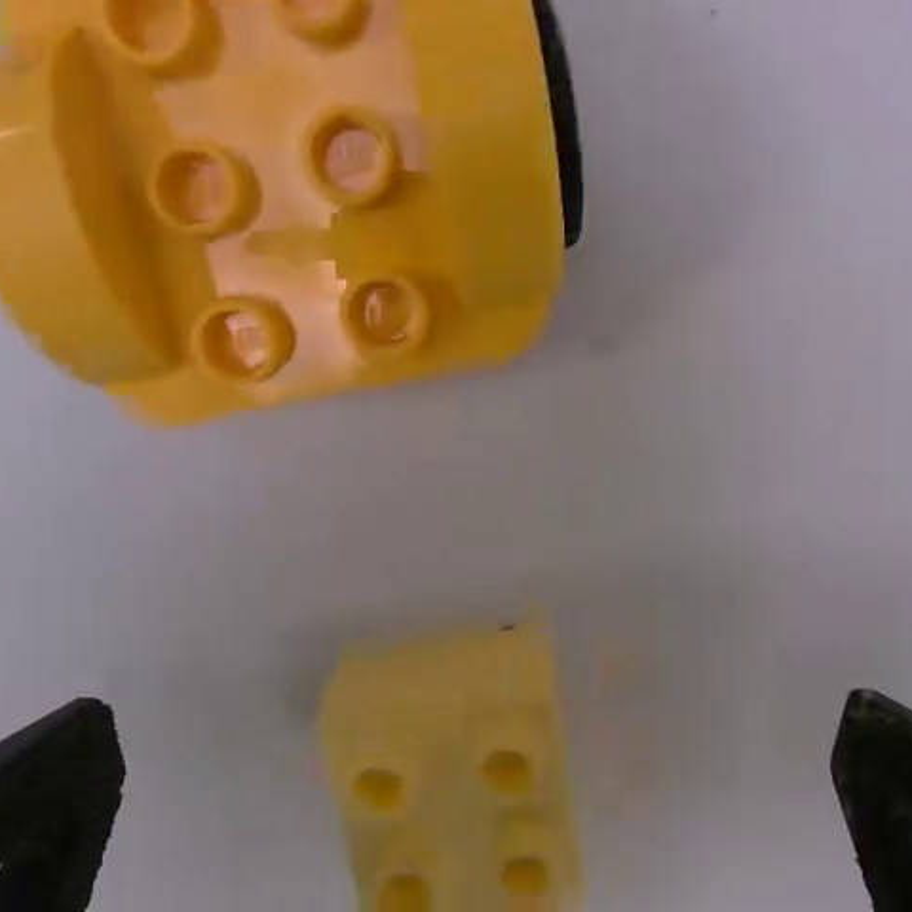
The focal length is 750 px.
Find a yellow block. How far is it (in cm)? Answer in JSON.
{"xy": [439, 730], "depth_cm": 9.5}
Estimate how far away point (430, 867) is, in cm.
9.8
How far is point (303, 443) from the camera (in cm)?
10.7
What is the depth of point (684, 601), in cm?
11.4
